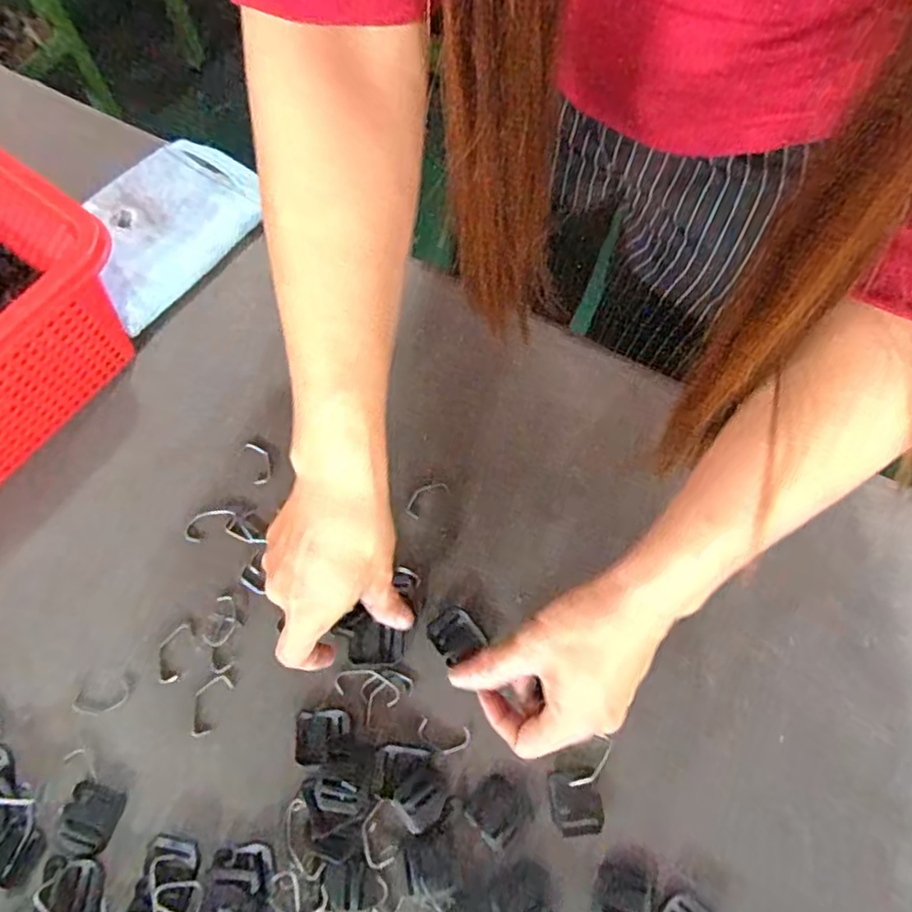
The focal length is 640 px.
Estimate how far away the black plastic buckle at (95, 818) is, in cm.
36.7
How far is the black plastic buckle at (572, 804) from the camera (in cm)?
37.0
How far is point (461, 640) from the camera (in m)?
0.402
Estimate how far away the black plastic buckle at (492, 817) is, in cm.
36.9
